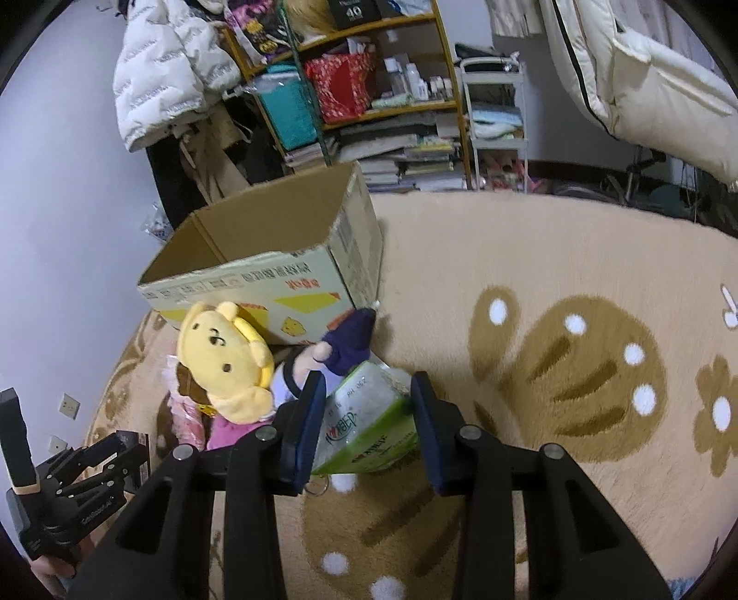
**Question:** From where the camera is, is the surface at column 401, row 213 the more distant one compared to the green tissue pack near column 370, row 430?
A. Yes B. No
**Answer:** A.

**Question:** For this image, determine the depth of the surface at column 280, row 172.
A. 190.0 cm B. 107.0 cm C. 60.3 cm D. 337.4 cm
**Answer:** B.

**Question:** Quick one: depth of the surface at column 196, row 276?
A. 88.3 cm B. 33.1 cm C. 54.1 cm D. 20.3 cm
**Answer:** D.

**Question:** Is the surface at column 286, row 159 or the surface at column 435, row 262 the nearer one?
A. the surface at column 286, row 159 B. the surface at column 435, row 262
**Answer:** B.

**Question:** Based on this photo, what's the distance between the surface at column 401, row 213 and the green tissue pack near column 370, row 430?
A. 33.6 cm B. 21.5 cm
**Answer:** A.

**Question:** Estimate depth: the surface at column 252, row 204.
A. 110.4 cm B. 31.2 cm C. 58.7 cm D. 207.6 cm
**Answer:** B.

